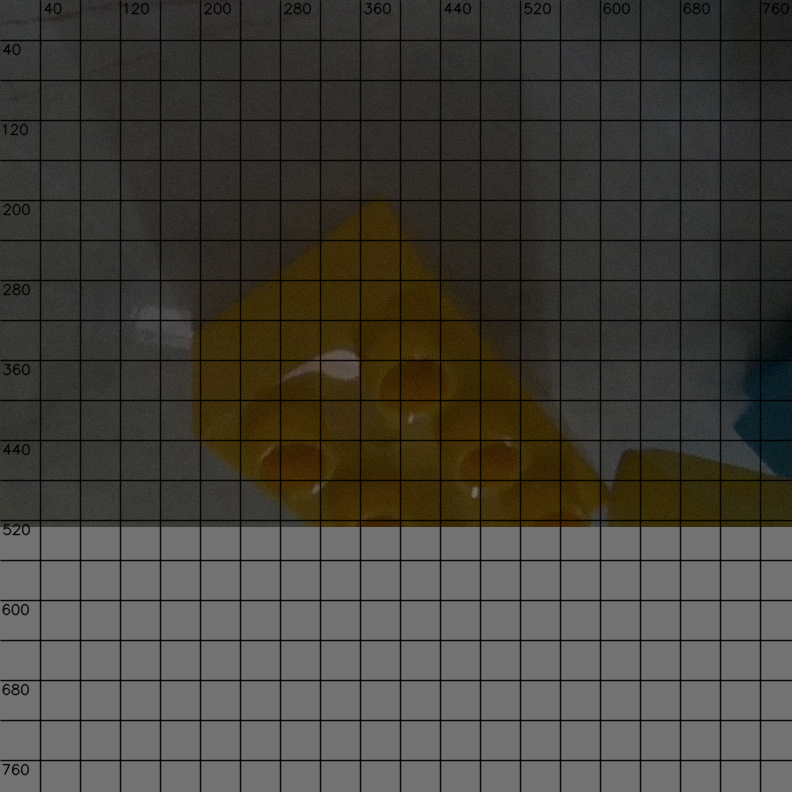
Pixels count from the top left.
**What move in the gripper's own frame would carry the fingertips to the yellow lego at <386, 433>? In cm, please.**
1.0cm to the right, 1.2cm up and 0.3cm back to reach the yellow lego at <386, 433>.

